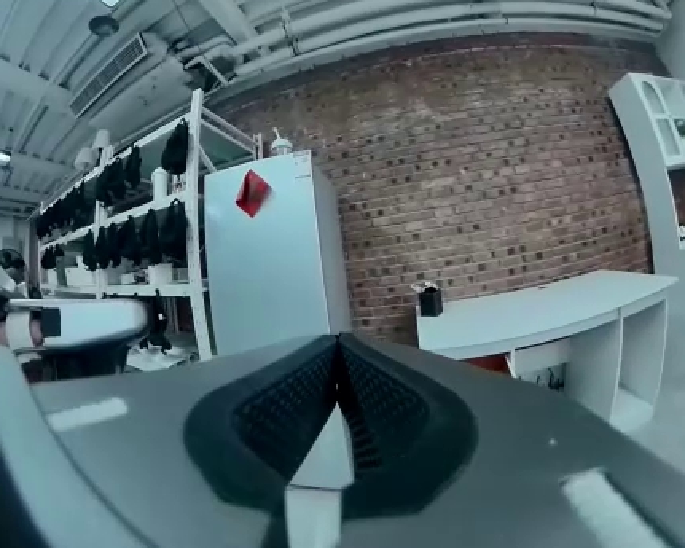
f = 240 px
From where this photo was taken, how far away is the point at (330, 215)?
Approximately 112.4 cm.

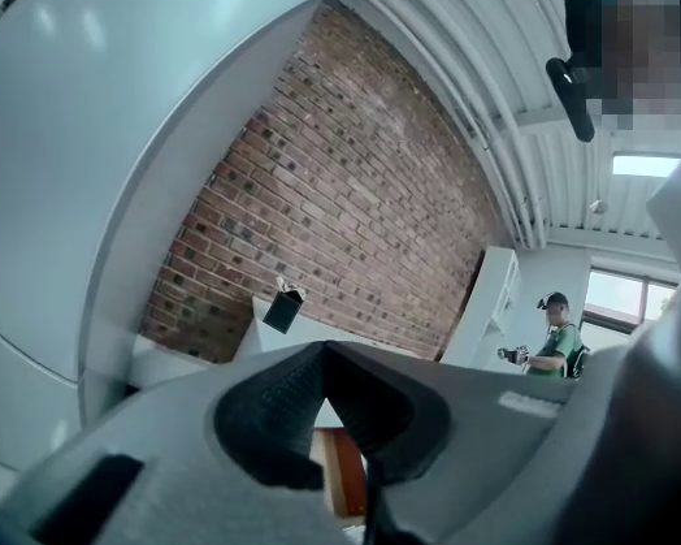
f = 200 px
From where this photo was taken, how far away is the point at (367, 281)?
Approximately 108.5 cm.

